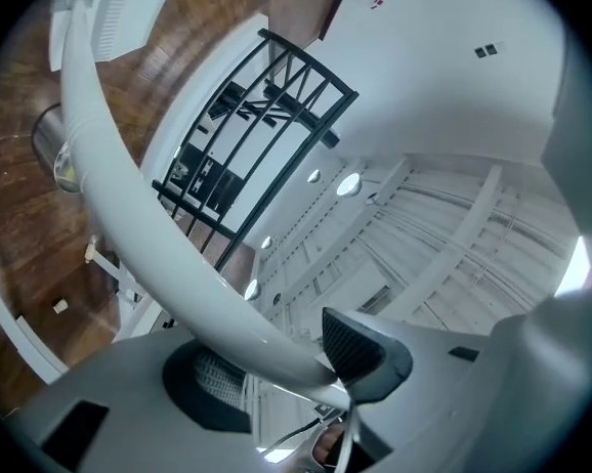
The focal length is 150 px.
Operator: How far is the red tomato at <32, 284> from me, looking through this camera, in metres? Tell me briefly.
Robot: This photo doesn't show any red tomato.
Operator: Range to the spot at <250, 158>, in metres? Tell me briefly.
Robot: Maybe 5.29 m.
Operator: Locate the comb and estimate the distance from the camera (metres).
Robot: No comb in view, so I can't say.
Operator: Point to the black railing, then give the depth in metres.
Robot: <261, 137>, 4.98 m
